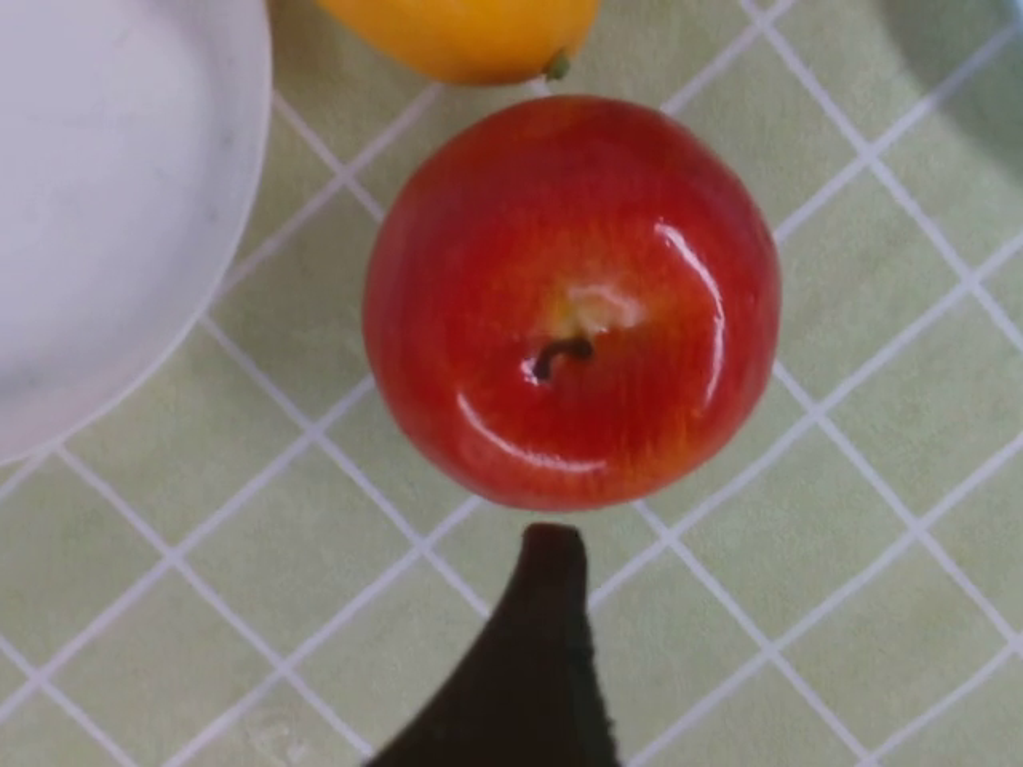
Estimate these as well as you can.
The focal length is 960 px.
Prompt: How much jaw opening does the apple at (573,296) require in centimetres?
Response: 8.1

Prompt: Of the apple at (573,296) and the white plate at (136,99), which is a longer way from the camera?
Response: white plate

